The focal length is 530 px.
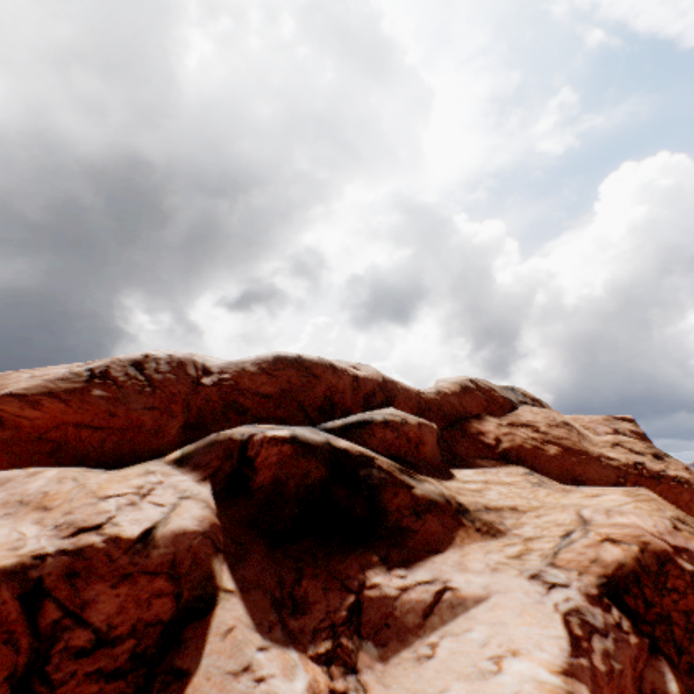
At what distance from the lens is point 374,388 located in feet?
93.1

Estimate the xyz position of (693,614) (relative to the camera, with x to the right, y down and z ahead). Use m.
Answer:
(10.09, 7.86, 14.19)

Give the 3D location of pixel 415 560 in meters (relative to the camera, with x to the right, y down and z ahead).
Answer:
(2.34, 7.21, 17.06)

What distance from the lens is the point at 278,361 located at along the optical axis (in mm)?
26921

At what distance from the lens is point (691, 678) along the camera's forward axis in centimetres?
1302

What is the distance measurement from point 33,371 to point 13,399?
4327 mm

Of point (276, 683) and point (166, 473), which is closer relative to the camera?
point (276, 683)

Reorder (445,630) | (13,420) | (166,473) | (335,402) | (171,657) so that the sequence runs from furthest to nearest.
1. (335,402)
2. (13,420)
3. (166,473)
4. (445,630)
5. (171,657)

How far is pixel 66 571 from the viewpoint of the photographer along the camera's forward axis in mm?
14075

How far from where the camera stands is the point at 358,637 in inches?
558

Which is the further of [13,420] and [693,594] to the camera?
[13,420]

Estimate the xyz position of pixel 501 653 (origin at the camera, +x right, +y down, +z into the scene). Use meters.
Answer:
(3.86, 7.69, 12.44)

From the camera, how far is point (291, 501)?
19.1 meters

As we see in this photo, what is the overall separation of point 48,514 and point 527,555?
1501cm

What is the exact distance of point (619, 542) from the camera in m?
16.2

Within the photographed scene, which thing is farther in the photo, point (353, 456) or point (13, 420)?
point (13, 420)

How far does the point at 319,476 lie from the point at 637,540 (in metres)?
11.0

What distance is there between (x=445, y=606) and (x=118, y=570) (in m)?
9.17

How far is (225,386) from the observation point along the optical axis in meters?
25.5

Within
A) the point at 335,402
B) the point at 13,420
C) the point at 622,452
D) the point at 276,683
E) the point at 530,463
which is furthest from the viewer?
the point at 622,452

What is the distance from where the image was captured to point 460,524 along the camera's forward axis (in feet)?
62.0

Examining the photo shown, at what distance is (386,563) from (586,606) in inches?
244

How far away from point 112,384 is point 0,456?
5032 mm
